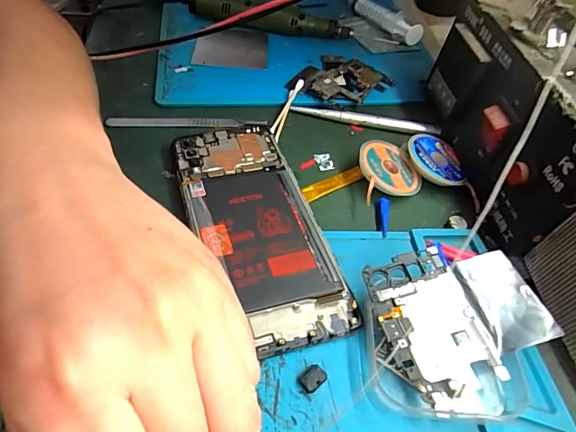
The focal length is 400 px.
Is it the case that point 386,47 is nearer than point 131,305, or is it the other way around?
point 131,305

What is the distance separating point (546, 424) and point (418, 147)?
0.167 meters

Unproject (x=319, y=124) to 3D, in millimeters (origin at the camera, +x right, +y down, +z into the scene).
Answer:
(23, -70, 311)

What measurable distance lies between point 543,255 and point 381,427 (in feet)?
0.415

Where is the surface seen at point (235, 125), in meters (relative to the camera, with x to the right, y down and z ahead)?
(-0.040, -0.068, 0.293)

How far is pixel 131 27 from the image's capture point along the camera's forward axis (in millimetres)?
376

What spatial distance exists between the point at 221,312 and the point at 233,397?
0.025 metres

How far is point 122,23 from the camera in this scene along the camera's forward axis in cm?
37.6

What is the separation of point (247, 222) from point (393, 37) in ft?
0.860

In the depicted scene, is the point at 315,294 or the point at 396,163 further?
the point at 396,163

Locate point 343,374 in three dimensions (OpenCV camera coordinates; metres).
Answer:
(0.025, 0.074, 0.191)

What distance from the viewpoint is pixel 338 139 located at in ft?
0.994

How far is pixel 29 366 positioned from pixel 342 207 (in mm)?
202

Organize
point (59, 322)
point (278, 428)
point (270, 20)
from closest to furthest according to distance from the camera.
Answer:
point (59, 322) < point (278, 428) < point (270, 20)

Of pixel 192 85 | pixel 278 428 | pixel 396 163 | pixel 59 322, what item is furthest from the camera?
pixel 192 85

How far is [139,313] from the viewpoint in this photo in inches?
3.84

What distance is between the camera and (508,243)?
240 millimetres

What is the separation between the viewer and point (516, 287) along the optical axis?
203 millimetres

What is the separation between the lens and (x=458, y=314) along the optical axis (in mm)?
197

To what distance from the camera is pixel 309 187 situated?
0.866 ft

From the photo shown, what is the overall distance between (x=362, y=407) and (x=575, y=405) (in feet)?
0.330

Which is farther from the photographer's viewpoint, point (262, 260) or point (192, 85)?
point (192, 85)

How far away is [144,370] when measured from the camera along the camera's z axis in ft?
0.317
